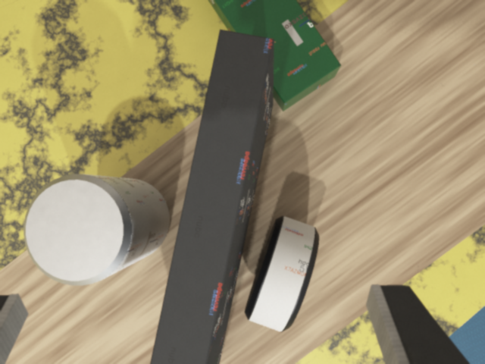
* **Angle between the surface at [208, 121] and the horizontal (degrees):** 0 degrees
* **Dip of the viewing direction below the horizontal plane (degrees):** 86 degrees
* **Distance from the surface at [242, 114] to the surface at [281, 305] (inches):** 5.7 inches
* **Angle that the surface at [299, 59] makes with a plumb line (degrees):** 90 degrees
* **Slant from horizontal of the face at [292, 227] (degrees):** 65 degrees
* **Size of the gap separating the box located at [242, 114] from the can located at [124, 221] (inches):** 1.6 inches
